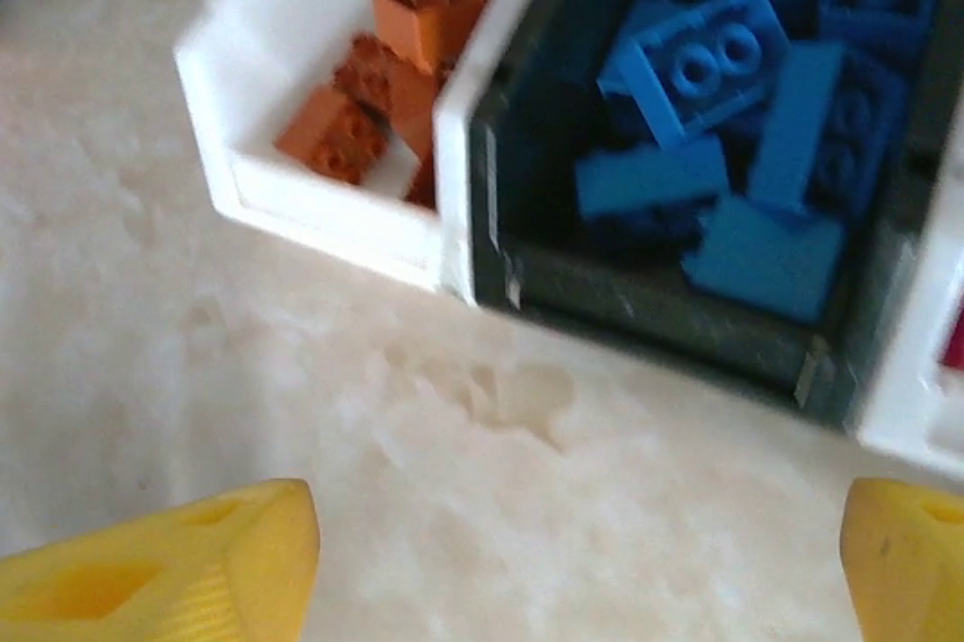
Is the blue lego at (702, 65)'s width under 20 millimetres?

No.

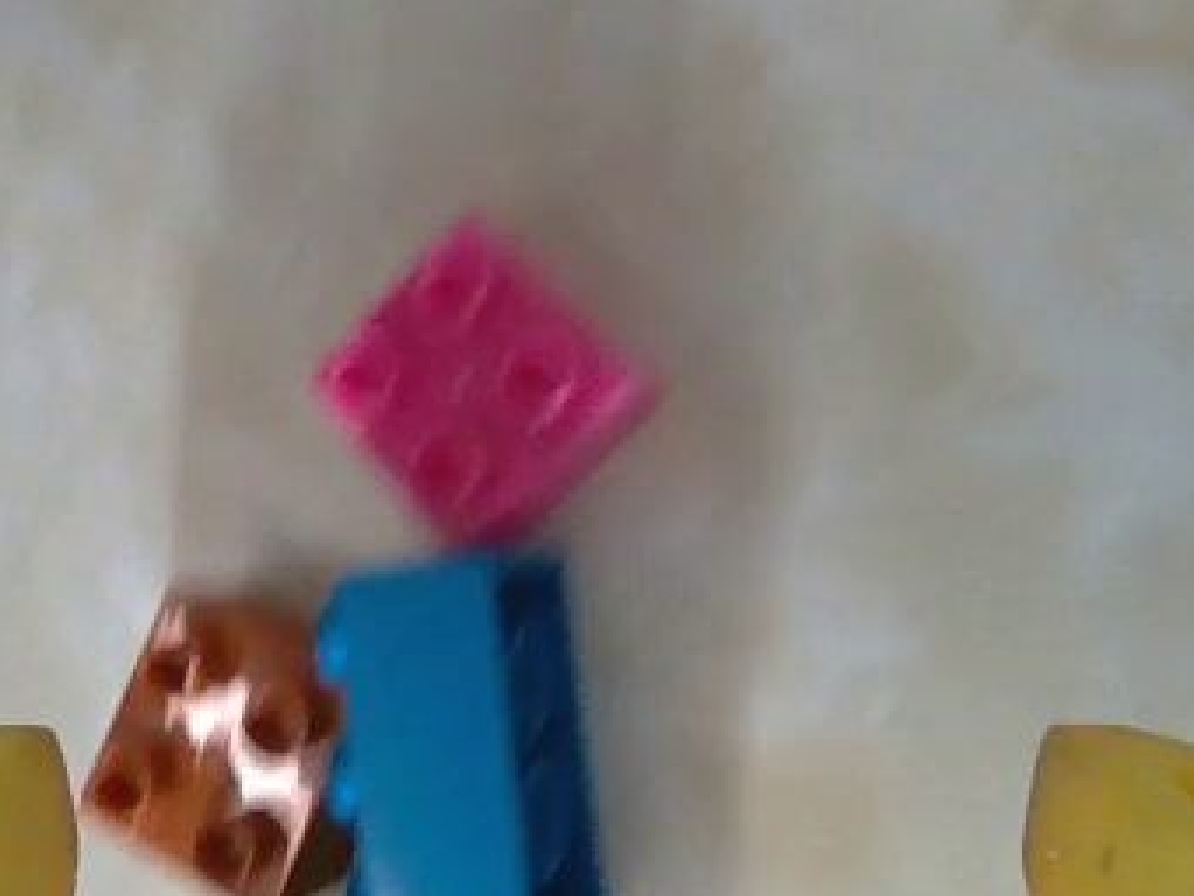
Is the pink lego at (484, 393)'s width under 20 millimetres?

No.

